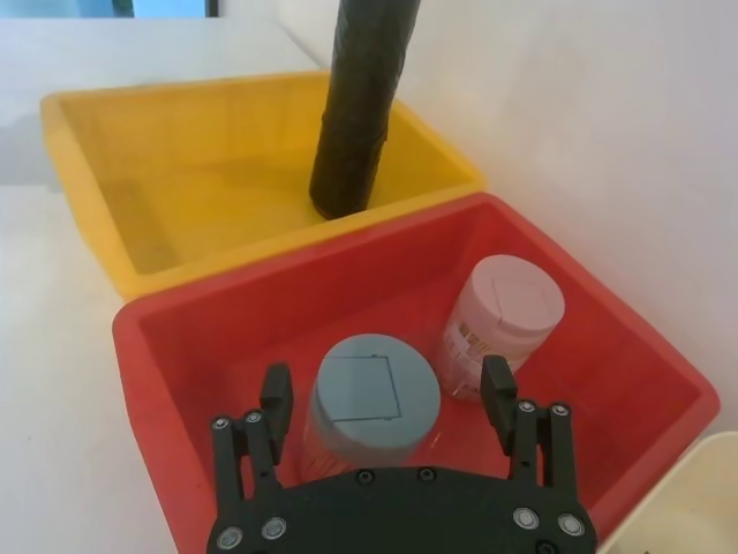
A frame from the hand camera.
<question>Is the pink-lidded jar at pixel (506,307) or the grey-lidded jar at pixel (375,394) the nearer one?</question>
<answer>the grey-lidded jar</answer>
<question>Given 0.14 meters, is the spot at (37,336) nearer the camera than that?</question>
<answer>nope</answer>
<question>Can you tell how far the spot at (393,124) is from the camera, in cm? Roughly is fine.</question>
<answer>35 centimeters</answer>
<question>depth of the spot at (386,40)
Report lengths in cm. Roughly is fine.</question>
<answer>25 centimeters</answer>
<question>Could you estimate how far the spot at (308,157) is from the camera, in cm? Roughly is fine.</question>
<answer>40 centimeters</answer>
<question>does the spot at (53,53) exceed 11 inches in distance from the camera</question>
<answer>yep</answer>
